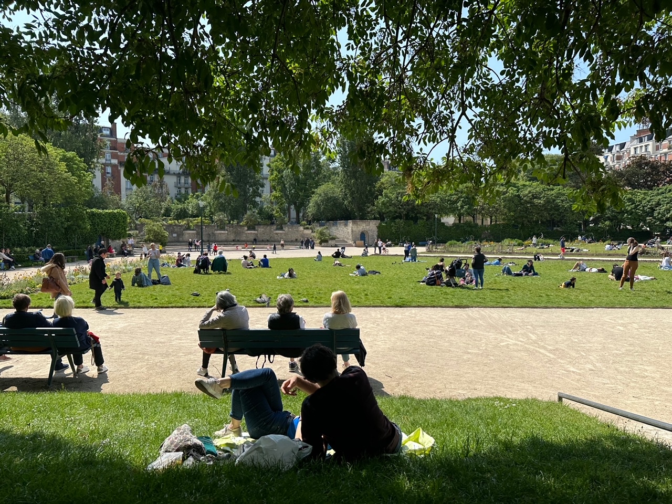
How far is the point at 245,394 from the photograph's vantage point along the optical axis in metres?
3.90

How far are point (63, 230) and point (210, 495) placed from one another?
41.0m

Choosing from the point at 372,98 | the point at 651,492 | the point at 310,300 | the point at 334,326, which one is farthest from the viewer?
the point at 310,300

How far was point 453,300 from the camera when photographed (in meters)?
14.6

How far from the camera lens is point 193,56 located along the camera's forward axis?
421cm

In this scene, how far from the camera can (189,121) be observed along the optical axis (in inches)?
169

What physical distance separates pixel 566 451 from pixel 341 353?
3.17 m

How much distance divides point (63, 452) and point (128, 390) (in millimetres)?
2787

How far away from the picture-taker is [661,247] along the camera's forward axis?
36.3 meters

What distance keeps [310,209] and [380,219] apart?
1083 cm

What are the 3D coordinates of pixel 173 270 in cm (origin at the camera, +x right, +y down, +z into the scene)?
(-822, 94, 2575)

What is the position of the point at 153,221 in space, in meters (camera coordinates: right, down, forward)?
(-20.66, -3.48, 57.66)

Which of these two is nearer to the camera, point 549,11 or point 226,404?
point 549,11

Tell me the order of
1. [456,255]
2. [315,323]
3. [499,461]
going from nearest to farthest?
[499,461] < [315,323] < [456,255]

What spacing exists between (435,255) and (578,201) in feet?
115

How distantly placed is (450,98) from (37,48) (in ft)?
15.3

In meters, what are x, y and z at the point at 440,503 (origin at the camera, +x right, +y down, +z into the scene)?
(0.61, 1.46, 2.95)

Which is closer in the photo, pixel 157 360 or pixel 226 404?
pixel 226 404

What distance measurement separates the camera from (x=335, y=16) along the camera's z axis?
5.83 meters

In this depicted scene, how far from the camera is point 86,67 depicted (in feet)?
14.5

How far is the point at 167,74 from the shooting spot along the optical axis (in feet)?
14.2

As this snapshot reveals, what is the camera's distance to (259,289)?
17.8 metres

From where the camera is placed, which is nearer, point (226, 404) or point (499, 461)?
point (499, 461)
